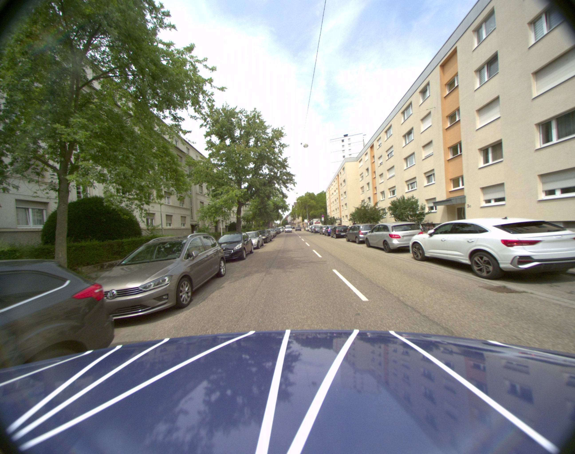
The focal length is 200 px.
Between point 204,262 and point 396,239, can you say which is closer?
point 204,262

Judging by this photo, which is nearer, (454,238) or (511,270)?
(511,270)

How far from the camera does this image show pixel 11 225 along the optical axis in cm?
1125

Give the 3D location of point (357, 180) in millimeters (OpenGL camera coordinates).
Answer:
(15004, 10601, -44256)

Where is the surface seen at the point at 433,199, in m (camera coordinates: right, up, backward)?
(14.35, 2.98, -20.03)

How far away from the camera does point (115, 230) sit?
1089 cm

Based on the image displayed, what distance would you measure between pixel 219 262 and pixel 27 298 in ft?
16.0

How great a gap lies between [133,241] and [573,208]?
21.8 m

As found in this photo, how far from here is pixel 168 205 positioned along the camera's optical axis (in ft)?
85.1

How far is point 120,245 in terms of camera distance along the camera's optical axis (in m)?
10.1

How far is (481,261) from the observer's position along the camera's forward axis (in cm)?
533

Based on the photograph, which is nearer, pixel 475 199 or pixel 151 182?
pixel 151 182

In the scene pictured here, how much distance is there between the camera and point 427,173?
2071 centimetres

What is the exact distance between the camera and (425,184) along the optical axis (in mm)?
20844

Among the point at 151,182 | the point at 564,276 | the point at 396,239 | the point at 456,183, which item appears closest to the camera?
the point at 564,276

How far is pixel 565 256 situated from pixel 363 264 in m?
5.05

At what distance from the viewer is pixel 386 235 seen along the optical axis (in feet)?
34.2

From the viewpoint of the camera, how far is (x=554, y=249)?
4364 mm

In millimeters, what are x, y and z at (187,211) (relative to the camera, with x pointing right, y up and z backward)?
(-15449, 2732, -30819)

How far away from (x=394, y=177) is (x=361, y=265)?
2404 centimetres

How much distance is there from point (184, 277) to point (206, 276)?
1157 millimetres

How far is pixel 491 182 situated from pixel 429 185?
682 cm

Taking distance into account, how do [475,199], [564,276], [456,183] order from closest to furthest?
[564,276] → [475,199] → [456,183]
